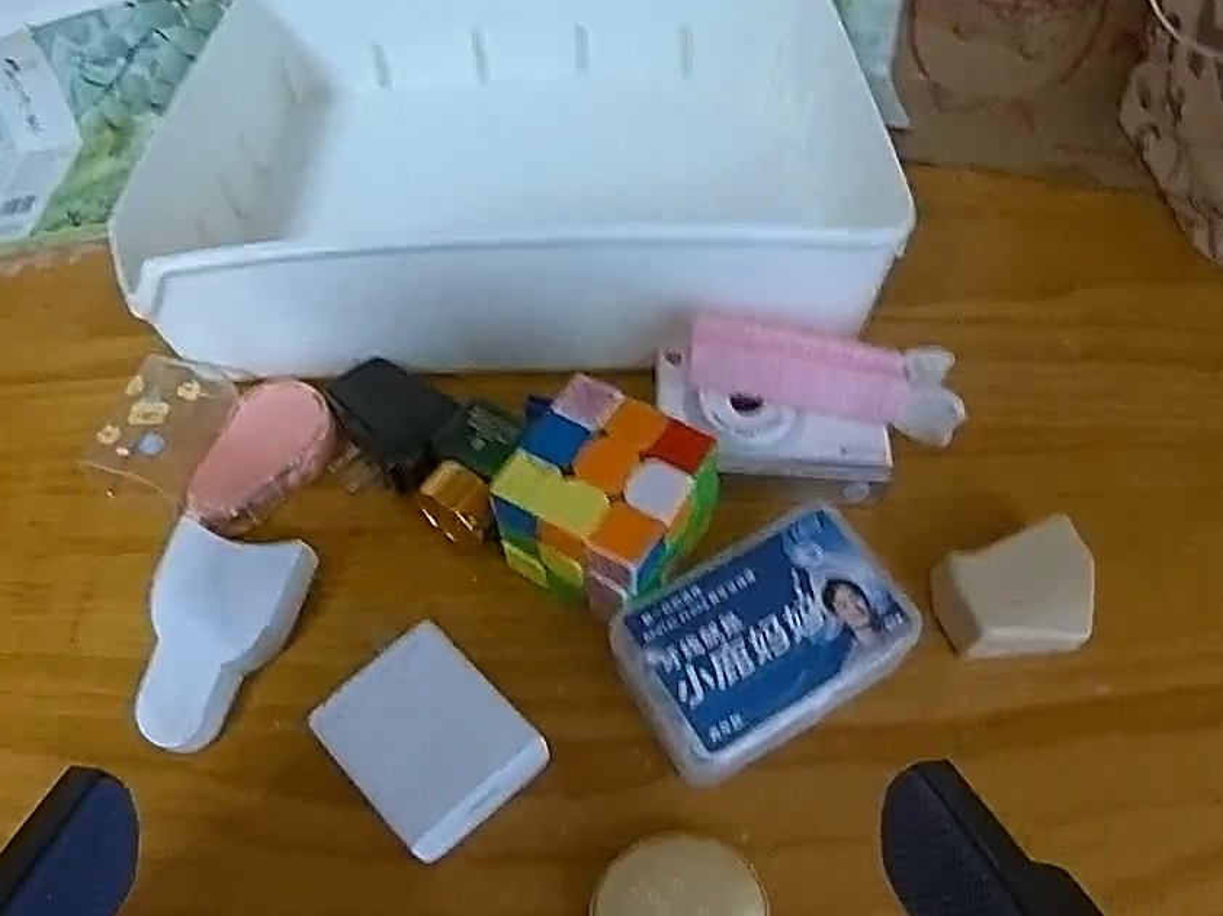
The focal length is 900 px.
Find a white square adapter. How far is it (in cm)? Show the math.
Location: (429, 759)
Edge pixels: (365, 665), (494, 815)
Apparent size = sqrt((494 - 365)**2 + (815 - 665)**2) = 198 px
Physical size ~ 6.3 cm
Distance = focal length * physical size / apparent size = 900 * 6.3 / 198 = 28.6 cm
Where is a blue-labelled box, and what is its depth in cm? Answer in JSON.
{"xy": [763, 643], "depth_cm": 26.9}
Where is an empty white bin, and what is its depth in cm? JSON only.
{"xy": [516, 186], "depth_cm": 44.0}
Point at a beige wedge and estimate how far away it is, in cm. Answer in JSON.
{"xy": [1017, 593], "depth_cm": 27.5}
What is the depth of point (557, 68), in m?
0.480
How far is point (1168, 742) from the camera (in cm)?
26.2
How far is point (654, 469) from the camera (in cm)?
28.0
